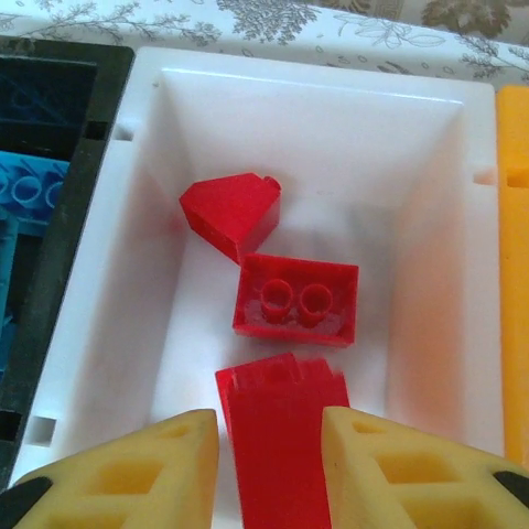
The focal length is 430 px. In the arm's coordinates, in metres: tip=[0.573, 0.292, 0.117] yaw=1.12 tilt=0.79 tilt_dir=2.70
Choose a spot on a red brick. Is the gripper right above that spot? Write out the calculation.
Red brick: at (282, 402)
Where the gripper would land: (272, 427)
Gap right in the image ≈ 0.004 m
Gap up in the image ≈ 0.006 m
Image right, in the arm's axes = (cos(yaw), sin(yaw)) = (cos(1.12), sin(1.12)) = (0.436, 0.900)
Image up, in the arm's axes = (-sin(yaw), cos(yaw)) = (-0.900, 0.436)
Move = gap right * image right + gap up * image up = 0.004 * (0.436, 0.900) + 0.006 * (-0.900, 0.436) = (-0.004, 0.006) m
Goal = tip + move = (0.573, 0.292) + (-0.004, 0.006) = (0.569, 0.298) m
Length of the move = sqrt((-0.004)^2 + 0.006^2) = 0.007 m
Lined up (within 0.02 m)? 0.007 < 0.02, so yes
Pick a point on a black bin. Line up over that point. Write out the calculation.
Black bin: at (67, 212)
Where the gripper would land: (272, 427)
Gap right in the image ≈ -0.060 m
Gap up in the image ≈ 0.062 m
Image right, in the arm's axes = (cos(yaw), sin(yaw)) = (cos(1.12), sin(1.12)) = (0.436, 0.900)
Image up, in the arm's axes = (-sin(yaw), cos(yaw)) = (-0.900, 0.436)
Move = gap right * image right + gap up * image up = -0.060 * (0.436, 0.900) + 0.062 * (-0.900, 0.436) = (-0.082, -0.027) m
Goal = tip + move = (0.573, 0.292) + (-0.082, -0.027) = (0.491, 0.265) m
Length of the move = sqrt((-0.082)^2 + (-0.027)^2) = 0.086 m
Lined up before moving (within 0.02 m)? 0.086 >= 0.02, so no
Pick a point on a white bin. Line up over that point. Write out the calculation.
White bin: at (317, 77)
Where the gripper would land: (272, 427)
Gap right in the image ≈ 0.018 m
Gap up in the image ≈ 0.110 m
Image right, in the arm's axes = (cos(yaw), sin(yaw)) = (cos(1.12), sin(1.12)) = (0.436, 0.900)
Image up, in the arm's axes = (-sin(yaw), cos(yaw)) = (-0.900, 0.436)
Move = gap right * image right + gap up * image up = 0.018 * (0.436, 0.900) + 0.110 * (-0.900, 0.436) = (-0.091, 0.064) m
Goal = tip + move = (0.573, 0.292) + (-0.091, 0.064) = (0.482, 0.356) m
Length of the move = sqrt((-0.091)^2 + 0.064^2) = 0.111 m
Lined up before moving (within 0.02 m)? 0.111 >= 0.02, so no
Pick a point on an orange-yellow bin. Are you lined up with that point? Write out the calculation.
Orange-yellow bin: at (516, 276)
Where the gripper would land: (272, 427)
Gap right in the image ≈ 0.069 m
Gap up in the image ≈ 0.038 m
Image right, in the arm's axes = (cos(yaw), sin(yaw)) = (cos(1.12), sin(1.12)) = (0.436, 0.900)
Image up, in the arm's axes = (-sin(yaw), cos(yaw)) = (-0.900, 0.436)
Move = gap right * image right + gap up * image up = 0.069 * (0.436, 0.900) + 0.038 * (-0.900, 0.436) = (-0.004, 0.079) m
Goal = tip + move = (0.573, 0.292) + (-0.004, 0.079) = (0.569, 0.371) m
Length of the move = sqrt((-0.004)^2 + 0.079^2) = 0.079 m
Lined up (within 0.02 m)? 0.079 >= 0.02, so no
